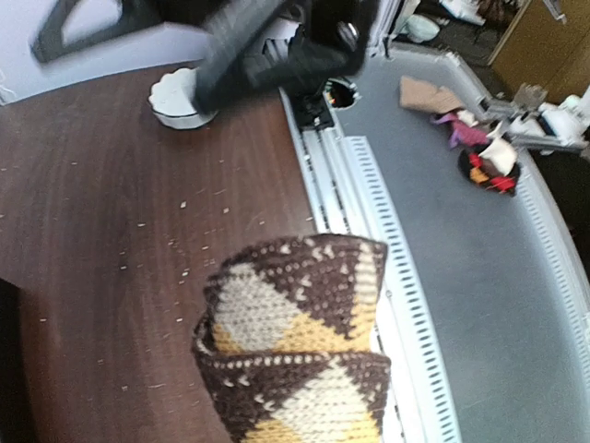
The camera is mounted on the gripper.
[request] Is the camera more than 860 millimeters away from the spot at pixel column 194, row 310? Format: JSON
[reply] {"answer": false}
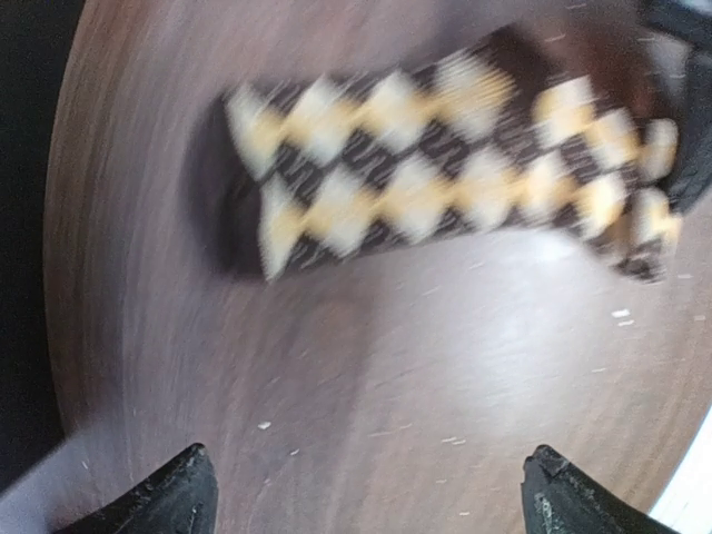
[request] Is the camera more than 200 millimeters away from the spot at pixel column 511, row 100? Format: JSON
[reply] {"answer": false}
